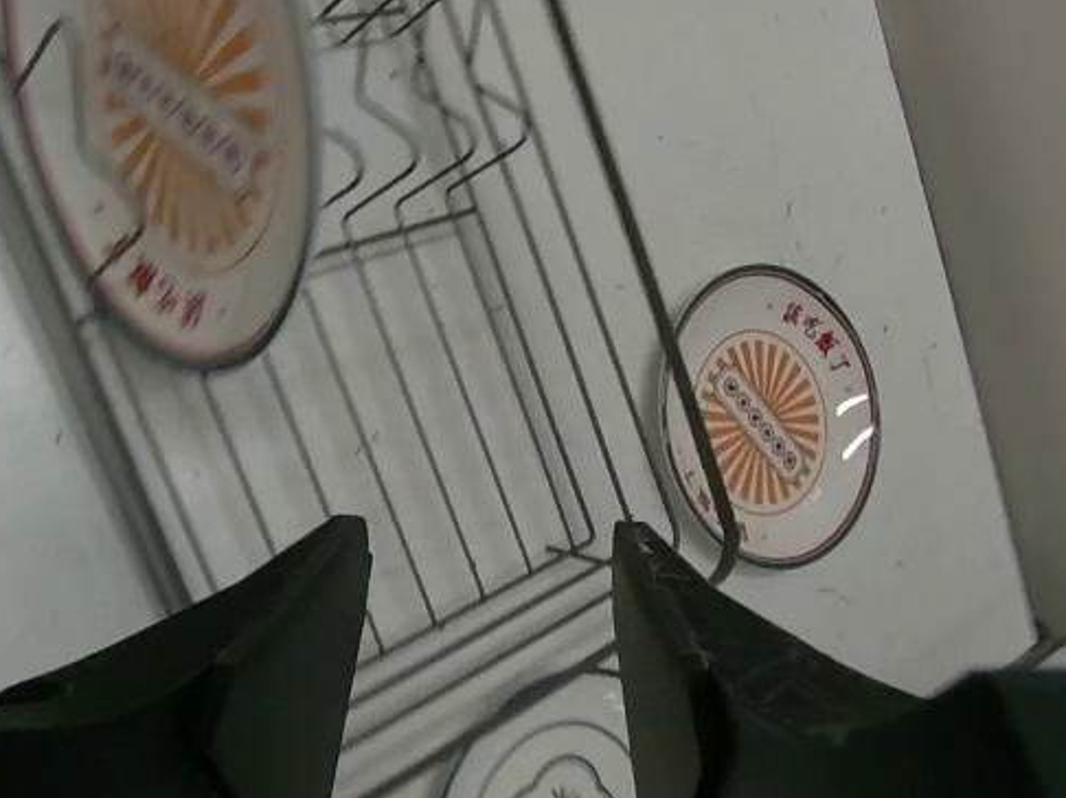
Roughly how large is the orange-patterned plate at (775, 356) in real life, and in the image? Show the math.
Physical span ≈ 20.3 cm
Opposite edges: (749, 268), (830, 548)
Apparent span = √((830 - 749)² + (548 - 268)²) = 291 px
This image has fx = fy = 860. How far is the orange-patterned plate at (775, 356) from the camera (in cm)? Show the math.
Distance from the camera = focal length · physical span / apparent span = 860 · 20.3 / 291 = 60.0 cm
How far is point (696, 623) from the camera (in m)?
0.10
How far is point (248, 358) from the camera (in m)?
0.30
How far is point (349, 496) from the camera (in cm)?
43.7
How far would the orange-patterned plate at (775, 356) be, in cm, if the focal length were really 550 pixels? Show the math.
Distance from the camera = focal length · physical span / apparent span = 550 · 20.3 / 291 = 38.4 cm
